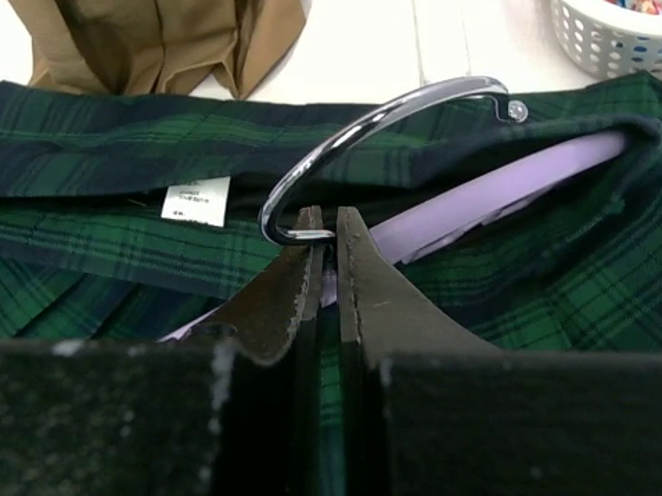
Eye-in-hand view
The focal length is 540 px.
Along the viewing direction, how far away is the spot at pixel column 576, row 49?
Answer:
30.9 centimetres.
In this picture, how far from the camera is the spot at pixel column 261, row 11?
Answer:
37.8 centimetres.
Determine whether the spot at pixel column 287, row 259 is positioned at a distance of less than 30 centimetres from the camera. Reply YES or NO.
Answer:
YES.
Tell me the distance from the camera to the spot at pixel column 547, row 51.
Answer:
34.1 centimetres.
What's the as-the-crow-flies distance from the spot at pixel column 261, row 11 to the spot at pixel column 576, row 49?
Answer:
21.2 centimetres.
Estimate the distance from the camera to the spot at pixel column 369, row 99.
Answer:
36.2 centimetres.
